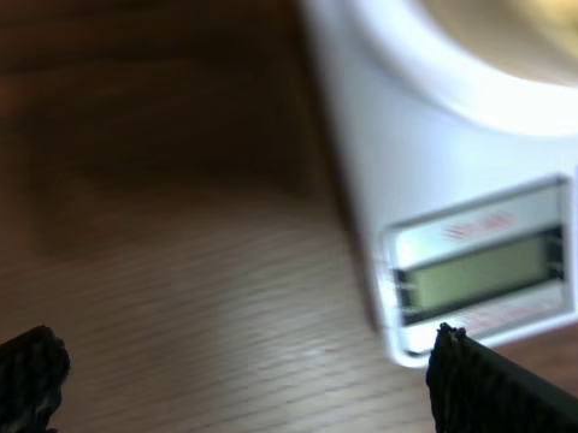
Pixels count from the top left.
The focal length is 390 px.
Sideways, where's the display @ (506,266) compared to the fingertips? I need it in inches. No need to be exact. right by 4
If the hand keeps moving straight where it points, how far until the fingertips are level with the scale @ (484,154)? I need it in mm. 57
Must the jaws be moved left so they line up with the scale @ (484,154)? no
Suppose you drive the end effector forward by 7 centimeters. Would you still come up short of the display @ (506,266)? no
